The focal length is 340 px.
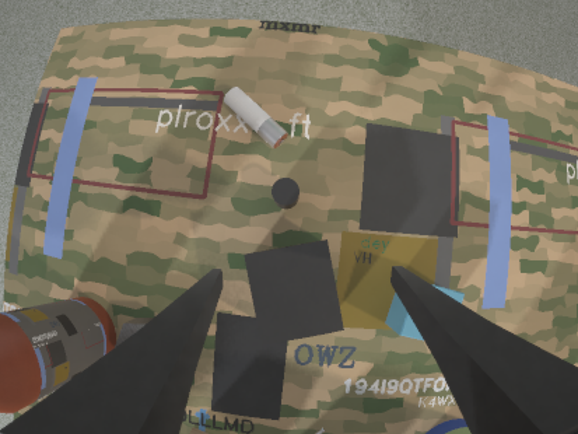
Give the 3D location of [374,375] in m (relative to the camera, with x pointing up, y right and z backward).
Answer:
(-0.112, 0.058, -0.214)

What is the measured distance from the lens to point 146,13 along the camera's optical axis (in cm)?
114.5

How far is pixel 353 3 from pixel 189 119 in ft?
4.05

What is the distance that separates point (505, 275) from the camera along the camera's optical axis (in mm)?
218

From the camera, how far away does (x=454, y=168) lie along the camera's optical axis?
22.5cm

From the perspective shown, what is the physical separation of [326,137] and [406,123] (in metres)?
0.06

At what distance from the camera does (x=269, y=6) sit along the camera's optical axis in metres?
1.14

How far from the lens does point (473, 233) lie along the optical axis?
0.724ft

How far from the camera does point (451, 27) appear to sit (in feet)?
3.69

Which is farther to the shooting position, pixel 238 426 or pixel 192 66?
pixel 192 66

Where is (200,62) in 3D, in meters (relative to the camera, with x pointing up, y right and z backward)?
(0.117, -0.069, -0.233)

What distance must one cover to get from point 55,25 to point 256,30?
1612 mm

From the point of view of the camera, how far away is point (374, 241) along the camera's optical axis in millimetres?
221

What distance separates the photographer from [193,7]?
1142 mm

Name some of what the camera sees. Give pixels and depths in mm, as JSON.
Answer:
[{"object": "bottle", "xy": [13, 357], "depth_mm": 115}, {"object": "cap", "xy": [286, 192], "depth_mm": 201}, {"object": "block", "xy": [294, 291], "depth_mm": 176}, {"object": "battery", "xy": [255, 116], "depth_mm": 215}]

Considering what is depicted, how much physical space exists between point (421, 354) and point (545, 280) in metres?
0.12
